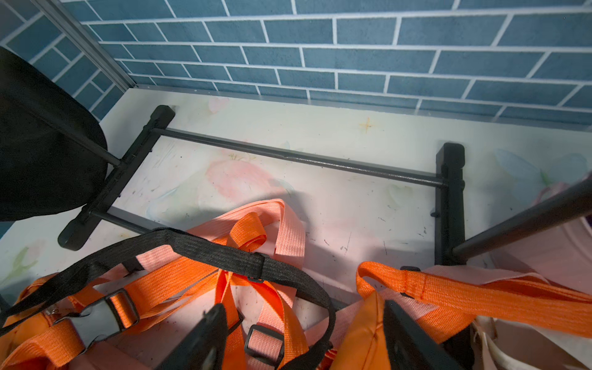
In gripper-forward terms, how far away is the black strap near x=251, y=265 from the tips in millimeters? ~116 millimeters.
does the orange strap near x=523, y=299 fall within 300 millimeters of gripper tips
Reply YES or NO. YES.
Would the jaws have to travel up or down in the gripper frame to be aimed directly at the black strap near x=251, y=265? Down.
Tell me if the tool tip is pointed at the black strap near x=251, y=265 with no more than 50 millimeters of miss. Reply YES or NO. NO.
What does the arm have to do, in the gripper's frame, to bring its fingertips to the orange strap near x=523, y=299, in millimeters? Right by 198 millimeters, then down by 74 millimeters, then forward by 63 millimeters.
